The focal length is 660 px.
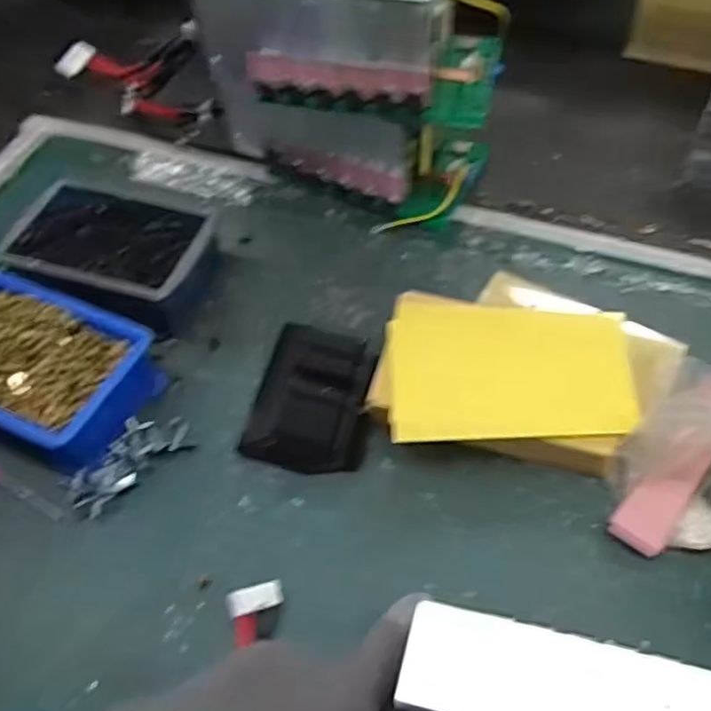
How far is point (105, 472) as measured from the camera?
44.7cm

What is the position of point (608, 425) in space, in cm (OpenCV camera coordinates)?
(16.8, 4.9, 41.6)

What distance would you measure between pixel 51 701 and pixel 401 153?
45.8 centimetres

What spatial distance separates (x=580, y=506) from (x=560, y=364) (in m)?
0.097

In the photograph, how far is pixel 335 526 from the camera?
1.386 feet

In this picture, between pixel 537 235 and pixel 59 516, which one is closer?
pixel 59 516

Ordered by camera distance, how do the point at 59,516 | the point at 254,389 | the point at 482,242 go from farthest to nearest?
1. the point at 482,242
2. the point at 254,389
3. the point at 59,516

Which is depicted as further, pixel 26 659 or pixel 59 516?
pixel 59 516

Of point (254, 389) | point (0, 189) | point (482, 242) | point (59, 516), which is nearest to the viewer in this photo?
point (59, 516)

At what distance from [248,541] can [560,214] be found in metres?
0.392

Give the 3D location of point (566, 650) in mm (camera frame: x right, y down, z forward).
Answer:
(105, 146, 305)

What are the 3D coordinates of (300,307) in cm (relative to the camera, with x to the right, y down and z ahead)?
(-4.0, -3.4, 53.1)

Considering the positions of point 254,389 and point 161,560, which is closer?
point 161,560

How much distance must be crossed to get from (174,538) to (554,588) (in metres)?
0.246

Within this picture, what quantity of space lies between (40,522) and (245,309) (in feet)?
0.680

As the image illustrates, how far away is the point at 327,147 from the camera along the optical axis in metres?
0.594

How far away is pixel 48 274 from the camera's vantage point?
498 mm

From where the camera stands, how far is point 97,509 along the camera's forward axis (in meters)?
0.437

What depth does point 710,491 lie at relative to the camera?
0.412m

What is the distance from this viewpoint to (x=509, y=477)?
43.6cm

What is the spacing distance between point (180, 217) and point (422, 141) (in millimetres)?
220

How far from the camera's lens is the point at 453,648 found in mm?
301

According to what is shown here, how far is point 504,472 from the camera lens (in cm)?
43.8
